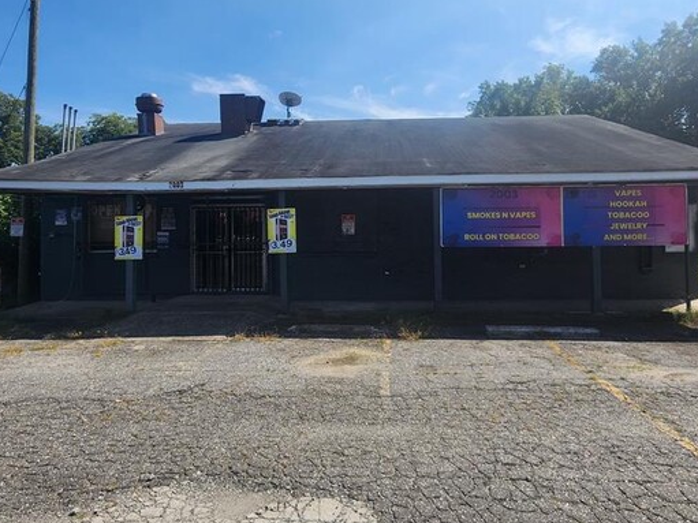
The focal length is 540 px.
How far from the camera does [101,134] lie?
4256cm

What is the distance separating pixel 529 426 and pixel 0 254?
1171 cm

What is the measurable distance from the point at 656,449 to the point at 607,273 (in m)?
7.93

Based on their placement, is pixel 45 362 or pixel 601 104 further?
pixel 601 104

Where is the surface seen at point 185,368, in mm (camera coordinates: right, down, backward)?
(-1848, 1197, -6251)

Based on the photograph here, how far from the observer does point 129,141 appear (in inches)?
564

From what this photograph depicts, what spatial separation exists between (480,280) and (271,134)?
21.7 feet

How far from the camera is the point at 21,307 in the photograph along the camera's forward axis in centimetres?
1091

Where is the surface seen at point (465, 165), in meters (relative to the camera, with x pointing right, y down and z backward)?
(2.04, -1.68, -9.43)

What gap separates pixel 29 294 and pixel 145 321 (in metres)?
4.34

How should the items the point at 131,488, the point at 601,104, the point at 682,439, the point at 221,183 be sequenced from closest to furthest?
1. the point at 131,488
2. the point at 682,439
3. the point at 221,183
4. the point at 601,104

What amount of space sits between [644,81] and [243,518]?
120 ft

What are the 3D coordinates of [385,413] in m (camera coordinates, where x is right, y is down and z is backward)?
(0.32, 1.28, -4.64)

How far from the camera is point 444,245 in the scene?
376 inches

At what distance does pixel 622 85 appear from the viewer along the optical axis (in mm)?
33060

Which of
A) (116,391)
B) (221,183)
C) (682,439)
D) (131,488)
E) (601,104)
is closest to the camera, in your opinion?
(131,488)

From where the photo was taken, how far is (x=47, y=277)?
39.0 ft

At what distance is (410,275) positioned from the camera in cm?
1119

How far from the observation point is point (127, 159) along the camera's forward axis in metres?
11.6

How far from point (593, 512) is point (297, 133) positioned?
12227 mm

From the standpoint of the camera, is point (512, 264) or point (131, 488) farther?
point (512, 264)

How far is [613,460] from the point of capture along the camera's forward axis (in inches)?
142

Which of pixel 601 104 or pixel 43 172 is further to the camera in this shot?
pixel 601 104
